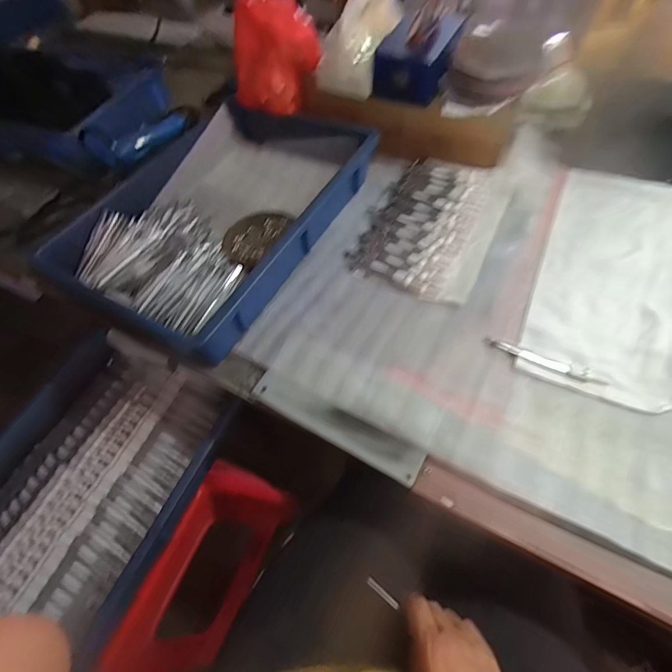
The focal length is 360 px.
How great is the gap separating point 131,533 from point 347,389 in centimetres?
34.4

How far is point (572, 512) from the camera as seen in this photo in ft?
1.07

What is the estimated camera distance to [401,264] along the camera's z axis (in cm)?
48.2

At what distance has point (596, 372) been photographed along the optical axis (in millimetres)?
394

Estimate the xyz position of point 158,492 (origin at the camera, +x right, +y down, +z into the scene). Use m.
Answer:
(-0.241, 0.213, 0.492)

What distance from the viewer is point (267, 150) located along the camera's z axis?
638 mm

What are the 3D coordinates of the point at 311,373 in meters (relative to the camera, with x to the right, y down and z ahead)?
(-0.027, 0.042, 0.405)

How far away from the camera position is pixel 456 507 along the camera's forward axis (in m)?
0.34

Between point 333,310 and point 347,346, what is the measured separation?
59 mm

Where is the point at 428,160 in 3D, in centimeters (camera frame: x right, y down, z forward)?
(15.2, -28.7, 59.1)

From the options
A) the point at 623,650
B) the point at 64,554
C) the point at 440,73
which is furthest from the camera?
the point at 623,650

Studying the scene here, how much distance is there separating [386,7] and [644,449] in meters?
0.70

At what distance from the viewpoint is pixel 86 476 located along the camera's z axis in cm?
47.7

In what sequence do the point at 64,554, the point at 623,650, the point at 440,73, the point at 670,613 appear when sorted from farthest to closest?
the point at 623,650, the point at 440,73, the point at 64,554, the point at 670,613

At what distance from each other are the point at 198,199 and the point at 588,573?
67.4cm

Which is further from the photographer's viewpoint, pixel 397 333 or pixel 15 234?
pixel 15 234

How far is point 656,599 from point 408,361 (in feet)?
0.94

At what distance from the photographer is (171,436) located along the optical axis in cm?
51.9

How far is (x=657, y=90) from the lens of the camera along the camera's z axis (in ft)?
1.87

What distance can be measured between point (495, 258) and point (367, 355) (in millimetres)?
227

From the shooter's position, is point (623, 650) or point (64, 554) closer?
point (64, 554)

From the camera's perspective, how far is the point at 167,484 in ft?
1.63
